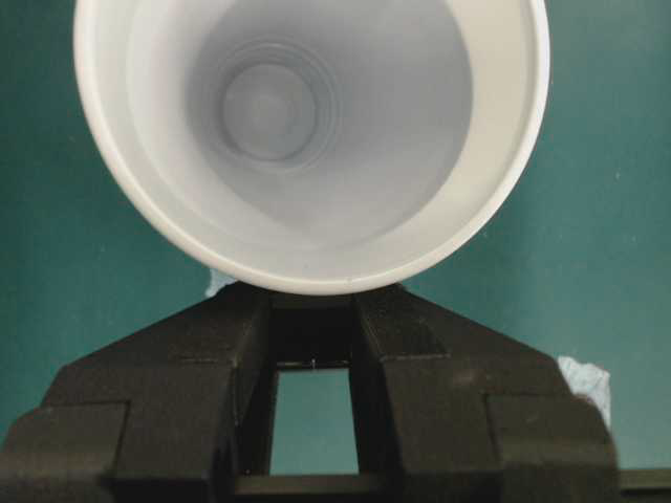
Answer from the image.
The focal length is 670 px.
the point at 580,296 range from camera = 217 mm
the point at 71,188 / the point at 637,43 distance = 191 mm
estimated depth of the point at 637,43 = 212 mm
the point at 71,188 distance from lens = 219 mm
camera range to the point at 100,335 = 222 mm
